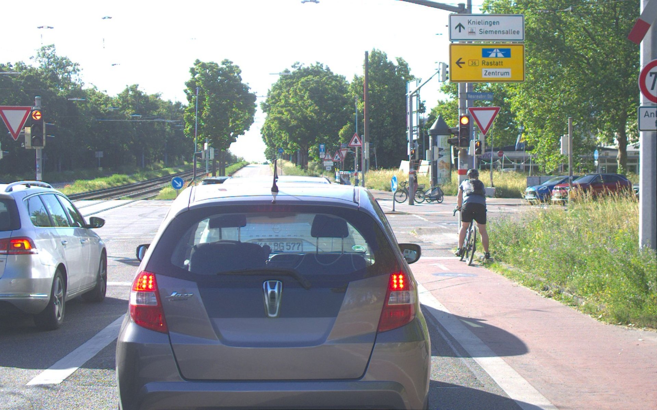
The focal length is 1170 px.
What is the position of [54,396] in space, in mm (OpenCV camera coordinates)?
(-1926, 1378, 8325)

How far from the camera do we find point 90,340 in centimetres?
1132

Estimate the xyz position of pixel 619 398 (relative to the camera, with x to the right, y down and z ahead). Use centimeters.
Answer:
(210, 141, 841)

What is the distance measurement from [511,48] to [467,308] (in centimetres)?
1698

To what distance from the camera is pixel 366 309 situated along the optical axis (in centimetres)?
588

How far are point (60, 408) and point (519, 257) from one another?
12.5 metres

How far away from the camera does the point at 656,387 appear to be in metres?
8.92

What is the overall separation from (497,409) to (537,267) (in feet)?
34.2

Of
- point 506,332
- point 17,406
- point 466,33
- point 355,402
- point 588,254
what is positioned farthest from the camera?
point 466,33

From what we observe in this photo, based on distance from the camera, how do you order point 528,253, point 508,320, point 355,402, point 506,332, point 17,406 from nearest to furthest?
point 355,402 → point 17,406 → point 506,332 → point 508,320 → point 528,253

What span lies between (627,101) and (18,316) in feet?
222

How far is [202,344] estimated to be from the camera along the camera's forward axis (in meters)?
5.88

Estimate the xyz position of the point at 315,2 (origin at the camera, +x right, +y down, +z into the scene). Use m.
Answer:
(-0.24, -4.50, 26.77)

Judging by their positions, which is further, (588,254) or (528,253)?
(528,253)

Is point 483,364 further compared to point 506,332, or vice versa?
point 506,332

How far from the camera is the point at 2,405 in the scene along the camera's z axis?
8.04 meters

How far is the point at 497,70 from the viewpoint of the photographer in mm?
30063

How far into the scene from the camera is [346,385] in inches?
230

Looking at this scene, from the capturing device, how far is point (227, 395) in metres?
5.84

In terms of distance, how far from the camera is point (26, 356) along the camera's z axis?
10285mm

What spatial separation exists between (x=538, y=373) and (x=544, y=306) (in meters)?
5.09

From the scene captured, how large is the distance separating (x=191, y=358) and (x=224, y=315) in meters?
0.36

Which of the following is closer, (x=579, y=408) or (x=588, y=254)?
(x=579, y=408)
